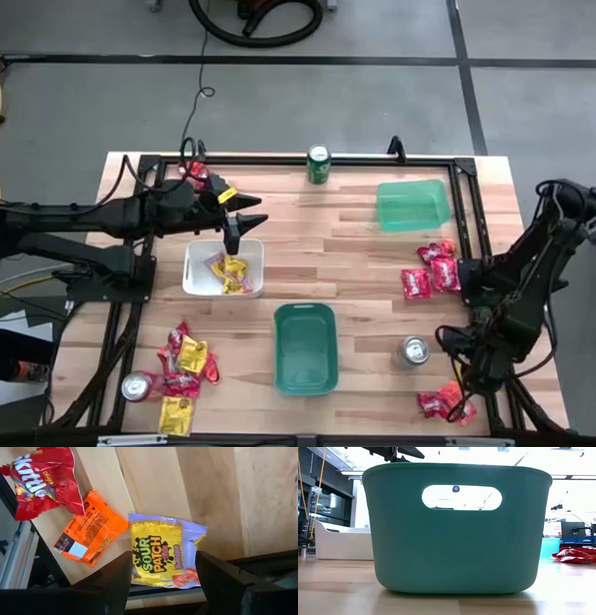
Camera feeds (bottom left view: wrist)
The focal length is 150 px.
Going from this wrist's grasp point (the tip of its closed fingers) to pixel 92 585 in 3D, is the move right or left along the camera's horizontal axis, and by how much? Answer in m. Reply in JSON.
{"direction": "left", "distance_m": 0.034}

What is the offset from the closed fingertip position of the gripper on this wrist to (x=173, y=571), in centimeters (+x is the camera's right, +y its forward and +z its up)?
(1.1, 3.8, -2.1)

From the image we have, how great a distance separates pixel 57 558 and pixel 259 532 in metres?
0.240

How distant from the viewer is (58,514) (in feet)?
0.567

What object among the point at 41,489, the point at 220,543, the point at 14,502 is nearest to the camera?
the point at 41,489

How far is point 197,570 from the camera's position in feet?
0.333

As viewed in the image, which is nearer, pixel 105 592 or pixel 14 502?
pixel 105 592

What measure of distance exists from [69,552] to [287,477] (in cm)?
21.7

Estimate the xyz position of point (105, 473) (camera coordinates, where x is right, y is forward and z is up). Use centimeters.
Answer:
(-4.4, 14.5, 5.5)

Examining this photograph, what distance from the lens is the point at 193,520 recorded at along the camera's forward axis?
0.150 meters

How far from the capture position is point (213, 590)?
0.267 ft

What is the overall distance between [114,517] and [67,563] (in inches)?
4.11

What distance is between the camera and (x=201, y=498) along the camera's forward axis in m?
0.141

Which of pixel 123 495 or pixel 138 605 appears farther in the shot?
pixel 138 605

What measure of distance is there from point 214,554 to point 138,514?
0.091 meters

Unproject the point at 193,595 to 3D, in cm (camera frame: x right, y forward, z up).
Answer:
(5.0, 18.4, -7.8)

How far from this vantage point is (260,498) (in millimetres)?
132

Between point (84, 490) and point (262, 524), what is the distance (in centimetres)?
17.7

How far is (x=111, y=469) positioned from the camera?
0.469 feet

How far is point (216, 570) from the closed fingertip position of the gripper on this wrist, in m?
0.039

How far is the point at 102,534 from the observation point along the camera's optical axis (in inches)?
6.29

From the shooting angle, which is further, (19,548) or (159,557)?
(19,548)

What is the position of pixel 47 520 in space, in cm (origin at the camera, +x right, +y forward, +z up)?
(-12.3, 17.8, 1.3)

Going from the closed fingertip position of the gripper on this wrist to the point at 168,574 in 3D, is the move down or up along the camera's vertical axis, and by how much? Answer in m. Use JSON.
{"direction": "down", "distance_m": 0.025}

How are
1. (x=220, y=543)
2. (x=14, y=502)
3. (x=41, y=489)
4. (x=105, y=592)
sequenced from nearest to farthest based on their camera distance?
(x=105, y=592) → (x=41, y=489) → (x=220, y=543) → (x=14, y=502)

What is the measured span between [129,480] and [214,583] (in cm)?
11.4

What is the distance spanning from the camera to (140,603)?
209mm
